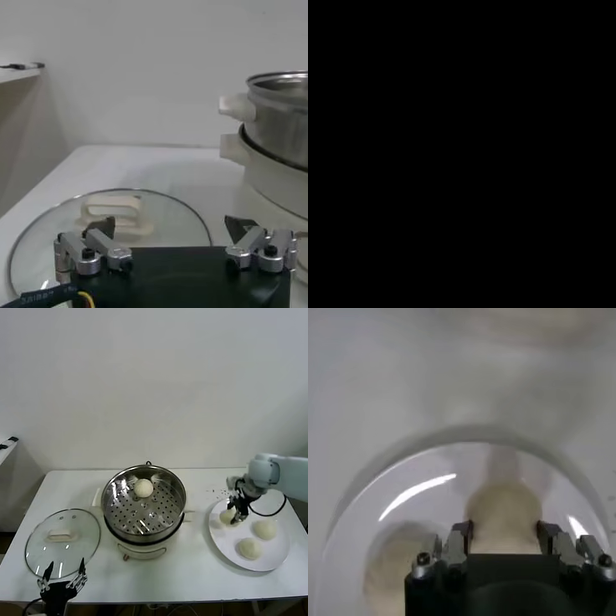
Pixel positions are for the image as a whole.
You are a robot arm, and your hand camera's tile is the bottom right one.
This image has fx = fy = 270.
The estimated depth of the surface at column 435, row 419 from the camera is 338 millimeters.
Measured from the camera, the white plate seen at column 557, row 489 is 329 millimeters away.
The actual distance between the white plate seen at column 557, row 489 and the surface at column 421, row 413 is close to 190 millimeters.
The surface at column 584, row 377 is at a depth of 339 millimeters.
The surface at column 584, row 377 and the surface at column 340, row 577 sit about 379 millimeters from each other.
